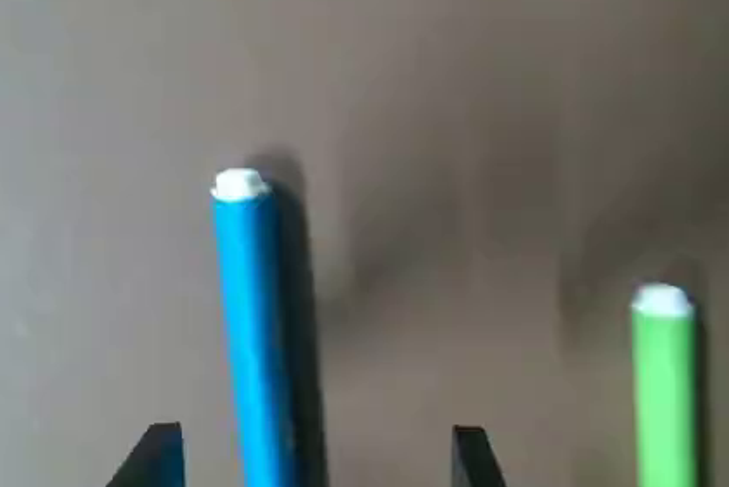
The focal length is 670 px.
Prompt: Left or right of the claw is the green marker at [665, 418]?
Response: The answer is right.

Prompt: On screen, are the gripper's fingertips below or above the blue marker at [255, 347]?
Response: The gripper's fingertips appear below the blue marker at [255, 347] in the image.

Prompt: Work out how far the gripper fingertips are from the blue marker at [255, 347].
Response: It's 3.6 cm.

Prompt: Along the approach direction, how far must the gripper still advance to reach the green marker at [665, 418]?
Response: The green marker at [665, 418]: 3.5 cm.

